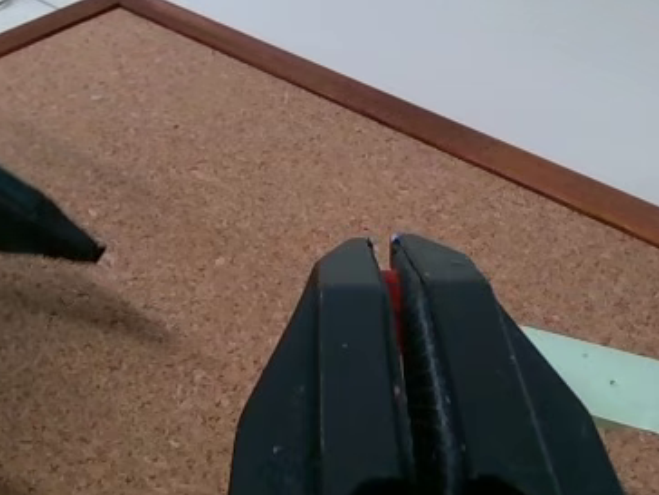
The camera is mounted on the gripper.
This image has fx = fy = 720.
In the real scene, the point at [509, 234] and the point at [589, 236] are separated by 0.026 m, point to point.
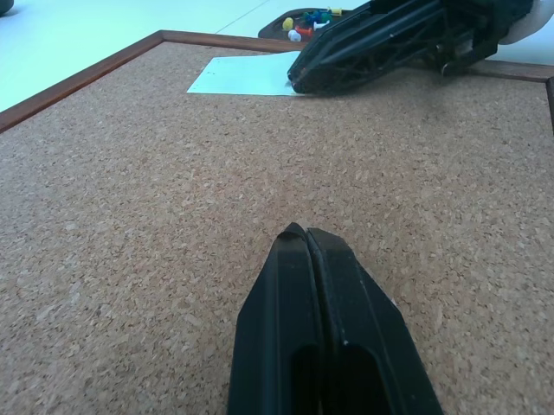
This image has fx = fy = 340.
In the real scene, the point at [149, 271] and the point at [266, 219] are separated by 0.042 m, point to point.
